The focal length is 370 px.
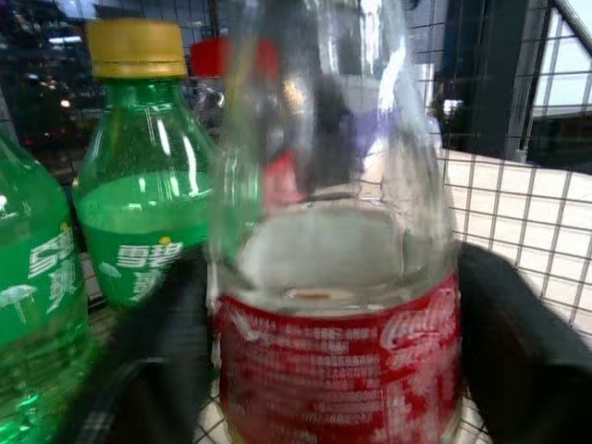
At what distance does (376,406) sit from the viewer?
0.061 metres

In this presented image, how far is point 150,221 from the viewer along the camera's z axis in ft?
0.397

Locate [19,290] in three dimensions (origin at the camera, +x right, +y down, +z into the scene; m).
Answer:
(-0.084, 0.021, 0.109)

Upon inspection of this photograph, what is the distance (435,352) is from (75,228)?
0.430ft

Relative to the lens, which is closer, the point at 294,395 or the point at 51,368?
the point at 294,395

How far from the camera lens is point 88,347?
0.470ft

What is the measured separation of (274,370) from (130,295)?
0.087 metres

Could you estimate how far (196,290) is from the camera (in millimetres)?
73

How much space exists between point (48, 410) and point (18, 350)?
0.109ft

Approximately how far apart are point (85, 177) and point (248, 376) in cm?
9.9

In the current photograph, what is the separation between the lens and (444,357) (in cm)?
6.5

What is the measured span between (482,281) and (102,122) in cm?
12.8

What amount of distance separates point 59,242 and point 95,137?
39 millimetres

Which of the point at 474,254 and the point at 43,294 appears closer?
the point at 474,254

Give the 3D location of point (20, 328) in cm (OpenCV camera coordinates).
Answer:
(-8.6, 3.4, 11.3)

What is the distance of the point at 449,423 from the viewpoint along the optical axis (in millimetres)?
67

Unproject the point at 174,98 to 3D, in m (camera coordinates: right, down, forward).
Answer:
(-0.044, -0.044, 0.131)

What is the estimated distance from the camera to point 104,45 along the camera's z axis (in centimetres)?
11.4

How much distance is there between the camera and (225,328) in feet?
0.231

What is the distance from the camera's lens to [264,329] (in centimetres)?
6.4

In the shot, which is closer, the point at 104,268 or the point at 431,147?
the point at 431,147
